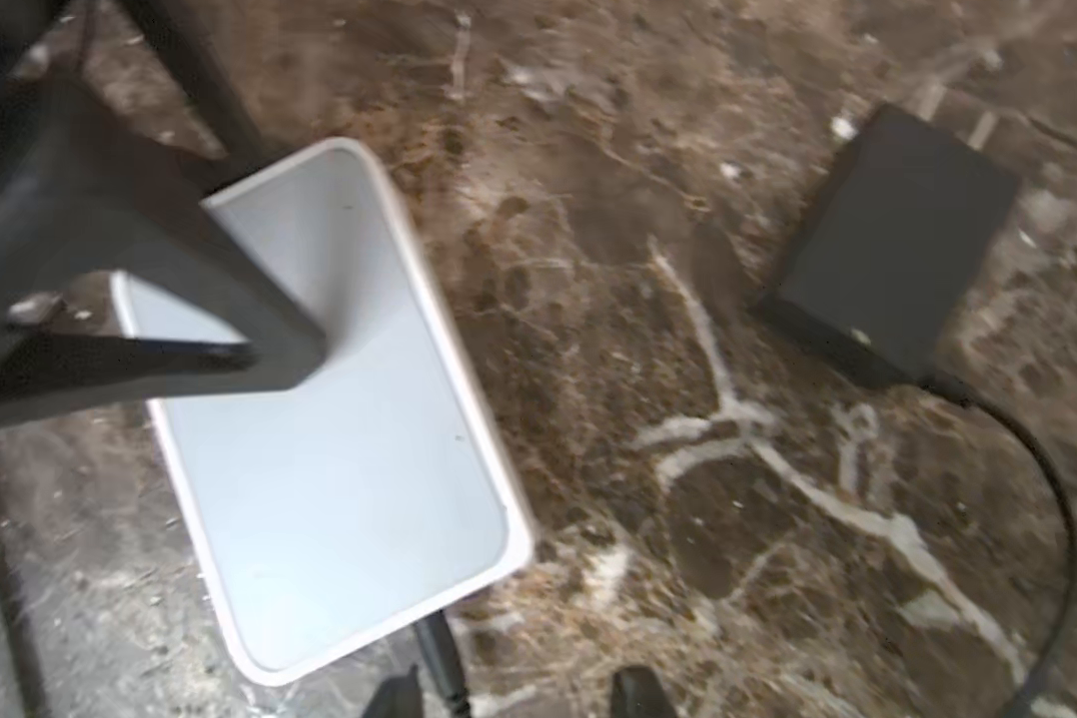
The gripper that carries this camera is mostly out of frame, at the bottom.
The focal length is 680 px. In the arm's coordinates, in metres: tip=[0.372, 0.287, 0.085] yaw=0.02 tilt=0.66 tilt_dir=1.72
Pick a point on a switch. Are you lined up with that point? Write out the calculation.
Switch: at (349, 435)
Where the gripper would land, going straight down: (540, 602)
Error right in the picture ~ -0.040 m
Error up in the picture ~ 0.038 m
Picture right, in the arm's axes = (cos(yaw), sin(yaw)) = (cos(0.02), sin(0.02)) = (1.000, 0.020)
Picture up, in the arm's axes = (-sin(yaw), cos(yaw)) = (-0.020, 1.000)
Move = error right * picture right + error up * picture up = -0.040 * (1.000, 0.020) + 0.038 * (-0.020, 1.000) = (-0.041, 0.037) m
Goal = tip + move = (0.372, 0.287) + (-0.041, 0.037) = (0.331, 0.324) m
Distance to move = sqrt((-0.041)**2 + 0.037**2) = 0.055 m
Lined up (within 0.02 m)? 0.055 >= 0.02, so no
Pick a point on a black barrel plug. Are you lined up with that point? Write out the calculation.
Black barrel plug: at (438, 659)
Where the gripper would land, going straight down: (540, 602)
Error right in the picture ~ -0.024 m
Error up in the picture ~ -0.013 m
Picture right, in the arm's axes = (cos(yaw), sin(yaw)) = (cos(0.02), sin(0.02)) = (1.000, 0.020)
Picture up, in the arm's axes = (-sin(yaw), cos(yaw)) = (-0.020, 1.000)
Move = error right * picture right + error up * picture up = -0.024 * (1.000, 0.020) + (-0.013) * (-0.020, 1.000) = (-0.024, -0.013) m
Goal = tip + move = (0.372, 0.287) + (-0.024, -0.013) = (0.348, 0.274) m
Distance to move = sqrt((-0.024)**2 + (-0.013)**2) = 0.027 m
Lined up (within 0.02 m)? 0.027 >= 0.02, so no
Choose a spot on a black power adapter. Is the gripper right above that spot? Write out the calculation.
Black power adapter: at (895, 247)
Where the gripper would land, going straight down: (540, 602)
Error right in the picture ~ 0.078 m
Error up in the picture ~ 0.073 m
Picture right, in the arm's axes = (cos(yaw), sin(yaw)) = (cos(0.02), sin(0.02)) = (1.000, 0.020)
Picture up, in the arm's axes = (-sin(yaw), cos(yaw)) = (-0.020, 1.000)
Move = error right * picture right + error up * picture up = 0.078 * (1.000, 0.020) + 0.073 * (-0.020, 1.000) = (0.077, 0.075) m
Goal = tip + move = (0.372, 0.287) + (0.077, 0.075) = (0.449, 0.362) m
Distance to move = sqrt(0.077**2 + 0.075**2) = 0.107 m
Lined up (within 0.02 m)? 0.107 >= 0.02, so no
